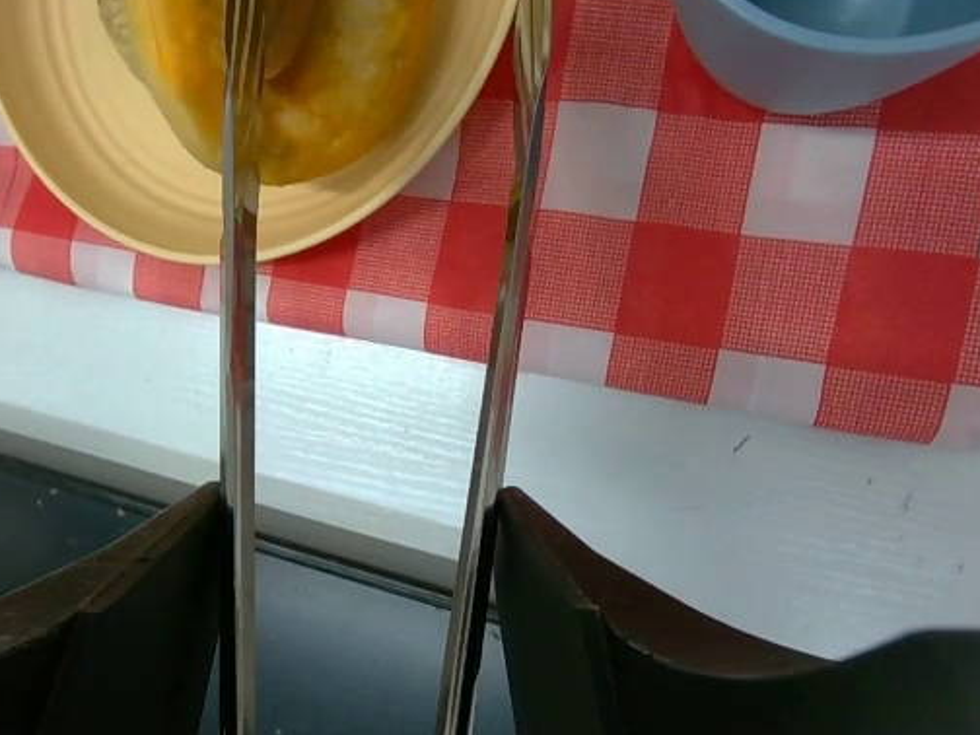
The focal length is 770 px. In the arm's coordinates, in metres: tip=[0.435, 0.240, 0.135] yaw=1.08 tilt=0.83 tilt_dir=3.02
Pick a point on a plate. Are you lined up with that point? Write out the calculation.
Plate: pixel (86, 123)
Going straight down, the gripper lands at: (500, 427)
Error right in the picture ≈ -0.149 m
Error up in the picture ≈ 0.106 m
Picture right, in the arm's axes = (cos(yaw), sin(yaw)) = (cos(1.08), sin(1.08)) = (0.471, 0.882)
Picture up, in the arm's axes = (-sin(yaw), cos(yaw)) = (-0.882, 0.471)
Move = error right × picture right + error up × picture up = -0.149 × (0.471, 0.882) + 0.106 × (-0.882, 0.471) = (-0.164, -0.081) m
Goal = tip + move = (0.435, 0.240) + (-0.164, -0.081) = (0.271, 0.159) m
Distance to move = √((-0.164)² + (-0.081)²) = 0.183 m
Lined up (within 0.02 m)? 0.183 ≥ 0.02, so no
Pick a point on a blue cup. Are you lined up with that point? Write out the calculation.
Blue cup: pixel (772, 45)
Going straight down, the gripper lands at: (500, 427)
Error right in the picture ≈ 0.070 m
Error up in the picture ≈ 0.082 m
Picture right, in the arm's axes = (cos(yaw), sin(yaw)) = (cos(1.08), sin(1.08)) = (0.471, 0.882)
Picture up, in the arm's axes = (-sin(yaw), cos(yaw)) = (-0.882, 0.471)
Move = error right × picture right + error up × picture up = 0.070 × (0.471, 0.882) + 0.082 × (-0.882, 0.471) = (-0.039, 0.100) m
Goal = tip + move = (0.435, 0.240) + (-0.039, 0.100) = (0.396, 0.340) m
Distance to move = √((-0.039)² + 0.100²) = 0.107 m
Lined up (within 0.02 m)? 0.107 ≥ 0.02, so no
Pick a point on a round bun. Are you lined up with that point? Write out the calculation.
Round bun: pixel (349, 6)
Going straight down, the gripper lands at: (500, 427)
Error right in the picture ≈ -0.031 m
Error up in the picture ≈ 0.119 m
Picture right, in the arm's axes = (cos(yaw), sin(yaw)) = (cos(1.08), sin(1.08)) = (0.471, 0.882)
Picture up, in the arm's axes = (-sin(yaw), cos(yaw)) = (-0.882, 0.471)
Move = error right × picture right + error up × picture up = -0.031 × (0.471, 0.882) + 0.119 × (-0.882, 0.471) = (-0.120, 0.029) m
Goal = tip + move = (0.435, 0.240) + (-0.120, 0.029) = (0.315, 0.269) m
Distance to move = √((-0.120)² + 0.029²) = 0.123 m
Lined up (within 0.02 m)? 0.123 ≥ 0.02, so no
